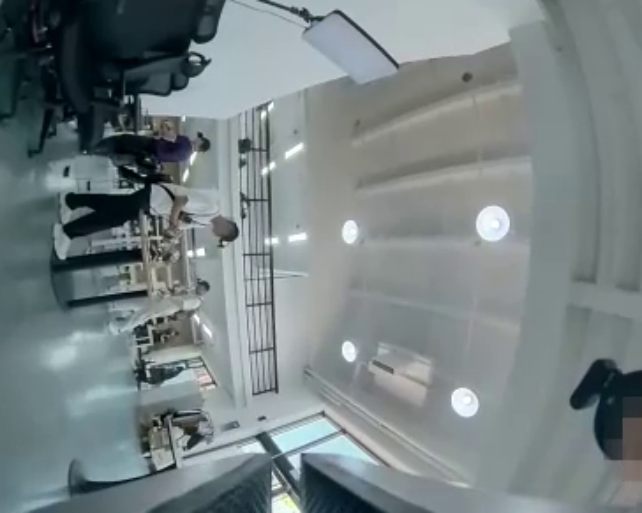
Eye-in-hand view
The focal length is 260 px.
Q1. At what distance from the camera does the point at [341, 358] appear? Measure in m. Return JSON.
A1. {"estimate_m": 6.86}

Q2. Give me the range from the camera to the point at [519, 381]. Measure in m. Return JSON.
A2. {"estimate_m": 1.23}

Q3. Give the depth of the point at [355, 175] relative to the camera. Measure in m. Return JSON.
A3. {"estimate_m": 7.25}

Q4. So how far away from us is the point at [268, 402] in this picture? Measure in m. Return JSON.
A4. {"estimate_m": 5.82}

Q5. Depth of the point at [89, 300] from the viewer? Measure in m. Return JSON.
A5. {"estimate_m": 1.74}

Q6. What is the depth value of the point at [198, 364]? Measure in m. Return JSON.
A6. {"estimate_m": 6.78}

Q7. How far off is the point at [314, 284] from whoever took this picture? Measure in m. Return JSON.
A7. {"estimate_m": 7.06}

